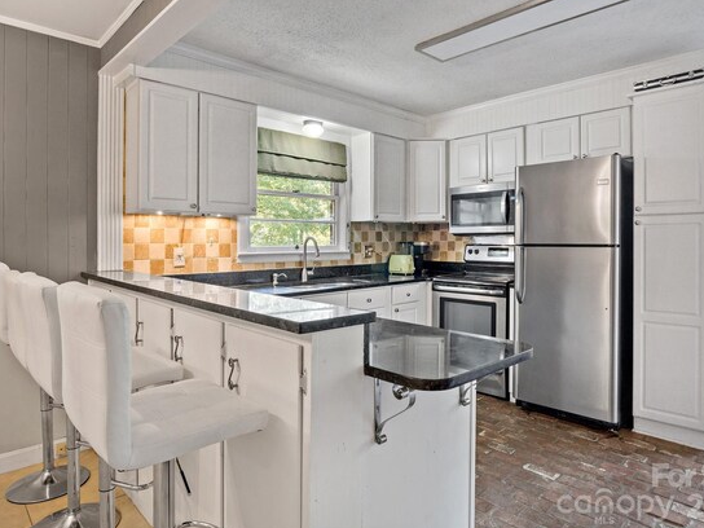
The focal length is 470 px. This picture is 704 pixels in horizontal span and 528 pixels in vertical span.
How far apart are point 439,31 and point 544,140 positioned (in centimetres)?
147

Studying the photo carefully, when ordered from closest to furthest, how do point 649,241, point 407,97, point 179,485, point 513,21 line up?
point 179,485 < point 513,21 < point 649,241 < point 407,97

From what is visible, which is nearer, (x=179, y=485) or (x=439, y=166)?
(x=179, y=485)

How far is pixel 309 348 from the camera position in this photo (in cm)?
126

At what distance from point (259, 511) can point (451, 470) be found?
2.25 feet

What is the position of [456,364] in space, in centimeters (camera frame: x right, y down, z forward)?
(30, 28, 132)

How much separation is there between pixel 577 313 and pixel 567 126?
4.81 ft

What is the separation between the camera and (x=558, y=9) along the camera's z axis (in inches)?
91.7

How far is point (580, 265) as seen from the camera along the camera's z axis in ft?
10.2

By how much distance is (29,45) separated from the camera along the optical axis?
2690 millimetres

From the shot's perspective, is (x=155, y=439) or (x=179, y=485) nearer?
(x=155, y=439)

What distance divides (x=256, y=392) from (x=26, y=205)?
6.86 feet

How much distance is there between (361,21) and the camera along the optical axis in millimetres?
2605

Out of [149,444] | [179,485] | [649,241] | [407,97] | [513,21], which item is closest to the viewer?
[149,444]

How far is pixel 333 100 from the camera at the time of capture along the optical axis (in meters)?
3.77

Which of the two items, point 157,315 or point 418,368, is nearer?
point 418,368

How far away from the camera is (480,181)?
409cm

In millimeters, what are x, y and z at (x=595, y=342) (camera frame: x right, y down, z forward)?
(1625, 521, 3056)

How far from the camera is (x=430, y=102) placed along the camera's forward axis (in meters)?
4.12

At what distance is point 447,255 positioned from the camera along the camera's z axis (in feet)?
15.4

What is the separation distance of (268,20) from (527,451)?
9.48 feet

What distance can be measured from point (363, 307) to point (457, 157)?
5.61 ft

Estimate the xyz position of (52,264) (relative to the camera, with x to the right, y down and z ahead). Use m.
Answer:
(-1.73, 0.00, 2.79)
